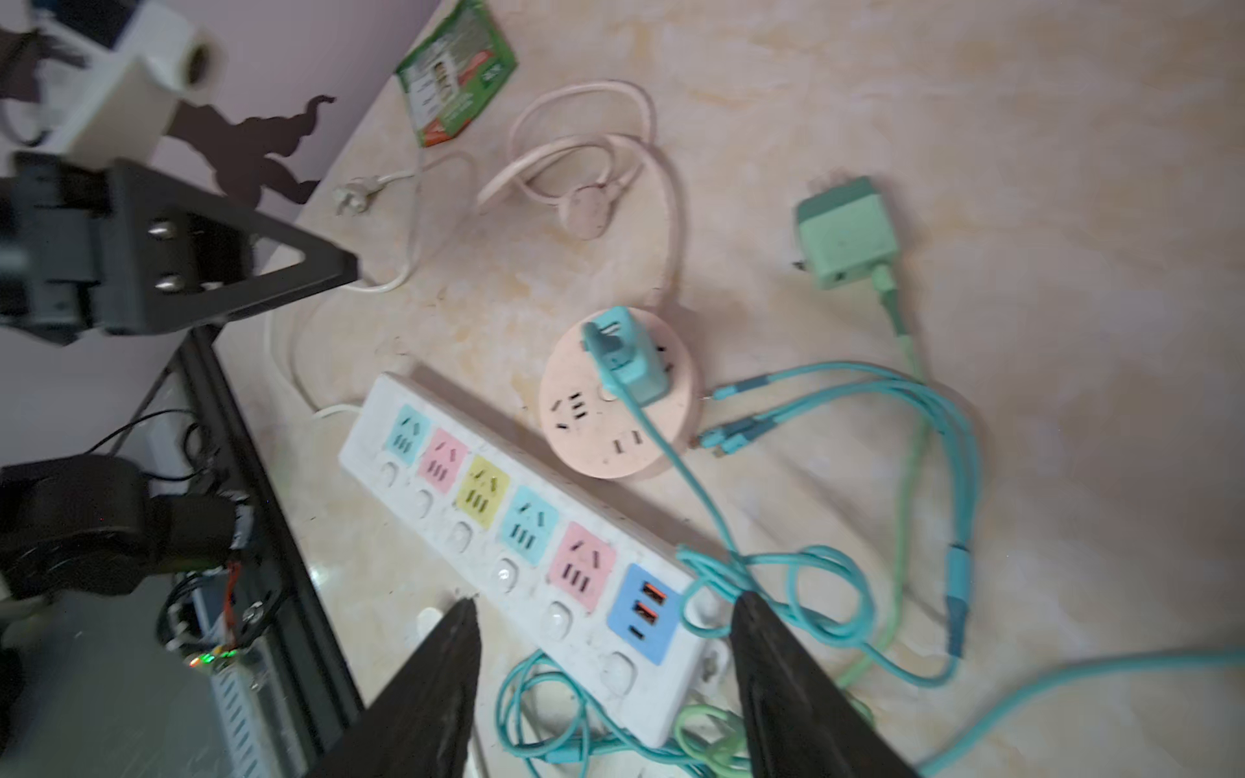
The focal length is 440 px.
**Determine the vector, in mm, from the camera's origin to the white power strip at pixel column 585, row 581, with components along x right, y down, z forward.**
(-10, 110, 240)

